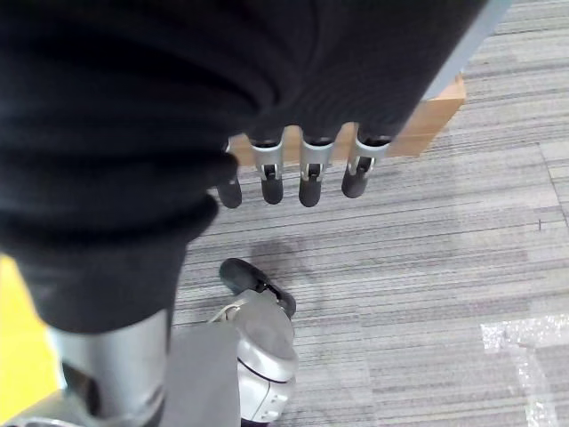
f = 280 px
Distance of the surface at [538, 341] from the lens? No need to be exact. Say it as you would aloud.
fifty-three centimetres
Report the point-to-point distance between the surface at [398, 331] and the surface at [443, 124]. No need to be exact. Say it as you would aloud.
forty-one centimetres
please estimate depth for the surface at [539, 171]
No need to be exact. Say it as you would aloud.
sixty-one centimetres
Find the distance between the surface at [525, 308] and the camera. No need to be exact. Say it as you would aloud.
fifty-five centimetres
